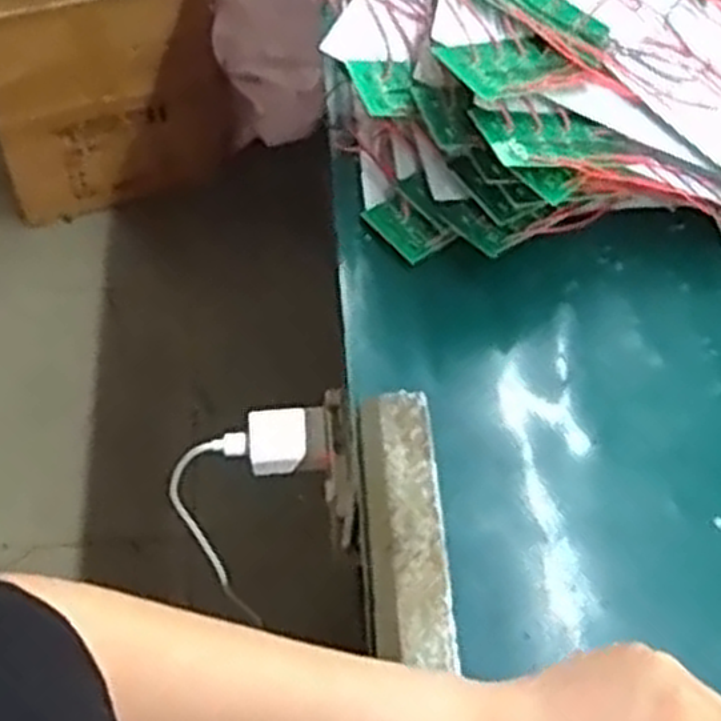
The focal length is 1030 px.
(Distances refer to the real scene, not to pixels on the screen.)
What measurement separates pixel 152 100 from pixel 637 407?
1028 mm

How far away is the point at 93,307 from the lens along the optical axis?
1448 millimetres

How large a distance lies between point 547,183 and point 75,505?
0.913 metres

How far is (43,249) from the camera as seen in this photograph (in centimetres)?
148.0

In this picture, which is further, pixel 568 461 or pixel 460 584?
pixel 568 461

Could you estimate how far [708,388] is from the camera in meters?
0.599

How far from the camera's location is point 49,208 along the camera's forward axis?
1488 mm

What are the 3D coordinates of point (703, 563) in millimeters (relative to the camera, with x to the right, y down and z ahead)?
(181, 107, 538)

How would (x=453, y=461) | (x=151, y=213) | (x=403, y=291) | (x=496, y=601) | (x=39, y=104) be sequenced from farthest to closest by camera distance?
(x=151, y=213), (x=39, y=104), (x=403, y=291), (x=453, y=461), (x=496, y=601)

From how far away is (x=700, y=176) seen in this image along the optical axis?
0.621 m

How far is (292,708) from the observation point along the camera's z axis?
38.9cm

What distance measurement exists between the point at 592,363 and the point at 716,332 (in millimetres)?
82

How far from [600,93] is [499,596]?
0.992ft

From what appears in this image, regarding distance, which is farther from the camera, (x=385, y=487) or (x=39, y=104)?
(x=39, y=104)

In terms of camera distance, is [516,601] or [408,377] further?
[408,377]

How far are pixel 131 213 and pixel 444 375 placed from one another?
1.300m

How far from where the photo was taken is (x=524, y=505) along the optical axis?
565 millimetres

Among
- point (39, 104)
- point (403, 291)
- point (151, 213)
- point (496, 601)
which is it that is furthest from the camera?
point (151, 213)

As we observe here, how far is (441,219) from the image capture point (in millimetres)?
634

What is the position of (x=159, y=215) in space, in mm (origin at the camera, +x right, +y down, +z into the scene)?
(-349, -253, 1799)

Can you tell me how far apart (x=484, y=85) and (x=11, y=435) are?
0.966m

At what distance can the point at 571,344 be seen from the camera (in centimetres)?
61.5

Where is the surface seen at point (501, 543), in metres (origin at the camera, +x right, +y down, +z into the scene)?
(0.075, 0.096, 0.542)
